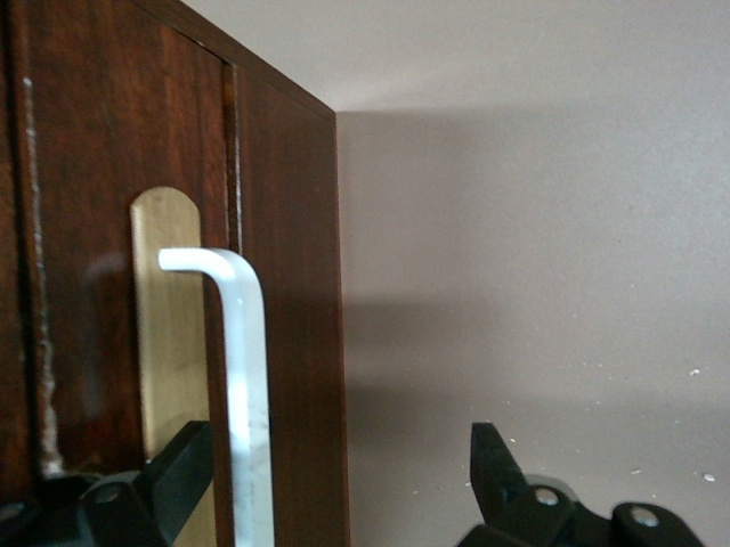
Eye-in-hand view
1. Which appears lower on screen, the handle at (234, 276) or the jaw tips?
The jaw tips are lower in the frame.
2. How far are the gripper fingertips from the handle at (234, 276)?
7 cm, roughly.
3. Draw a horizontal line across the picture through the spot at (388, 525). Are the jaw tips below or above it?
In the picture, the jaw tips are above the spot at (388, 525).
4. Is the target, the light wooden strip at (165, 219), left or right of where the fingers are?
Left, I think.
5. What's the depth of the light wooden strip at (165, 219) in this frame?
That's 15 cm.
